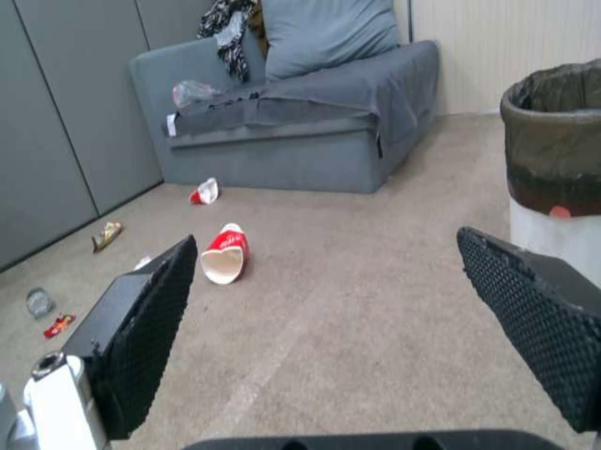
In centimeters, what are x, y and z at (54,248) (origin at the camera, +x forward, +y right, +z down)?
(143.4, -113.7, 6.6)

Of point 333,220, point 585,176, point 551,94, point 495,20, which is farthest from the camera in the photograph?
point 495,20

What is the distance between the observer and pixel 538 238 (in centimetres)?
50.3

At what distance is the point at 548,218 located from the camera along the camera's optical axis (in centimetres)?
47.5

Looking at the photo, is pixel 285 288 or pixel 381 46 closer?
pixel 285 288

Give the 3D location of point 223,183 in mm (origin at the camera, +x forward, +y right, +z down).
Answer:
(1529, -364, -171)

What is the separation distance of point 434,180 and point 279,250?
551 mm

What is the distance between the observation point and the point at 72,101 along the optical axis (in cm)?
151.0

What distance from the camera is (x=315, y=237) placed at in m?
0.891

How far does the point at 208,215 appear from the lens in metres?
1.260

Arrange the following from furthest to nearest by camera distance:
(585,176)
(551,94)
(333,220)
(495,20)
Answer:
(495,20)
(333,220)
(551,94)
(585,176)

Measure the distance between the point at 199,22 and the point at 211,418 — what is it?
2034 mm

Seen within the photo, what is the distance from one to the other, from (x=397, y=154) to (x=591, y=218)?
786mm

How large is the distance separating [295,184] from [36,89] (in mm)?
1245

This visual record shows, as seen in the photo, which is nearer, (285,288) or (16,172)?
(285,288)

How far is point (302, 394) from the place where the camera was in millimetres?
486

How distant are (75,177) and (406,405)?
174.1cm

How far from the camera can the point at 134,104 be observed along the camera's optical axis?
173.9 centimetres

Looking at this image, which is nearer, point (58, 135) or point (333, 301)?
point (333, 301)

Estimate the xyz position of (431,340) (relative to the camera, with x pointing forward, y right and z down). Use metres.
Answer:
(0.510, 0.224, 0.140)

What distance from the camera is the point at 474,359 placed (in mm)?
463

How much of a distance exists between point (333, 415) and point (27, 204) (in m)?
1.643

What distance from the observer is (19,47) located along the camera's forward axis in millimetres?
1345
